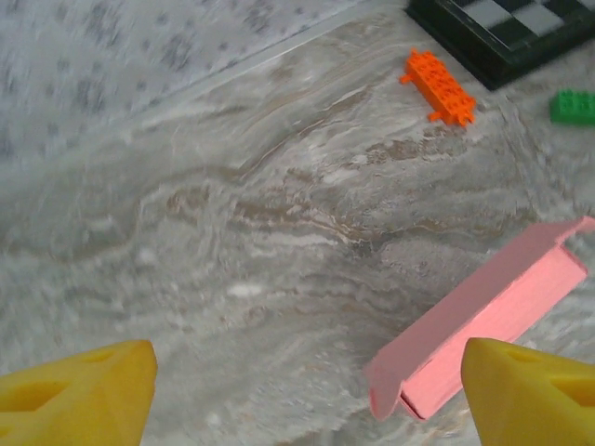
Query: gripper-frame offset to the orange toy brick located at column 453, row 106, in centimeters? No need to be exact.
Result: 16 cm right, 2 cm up and 35 cm forward
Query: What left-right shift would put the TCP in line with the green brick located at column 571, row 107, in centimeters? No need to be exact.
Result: 29 cm right
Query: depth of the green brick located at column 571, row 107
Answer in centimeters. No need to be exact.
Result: approx. 39 cm
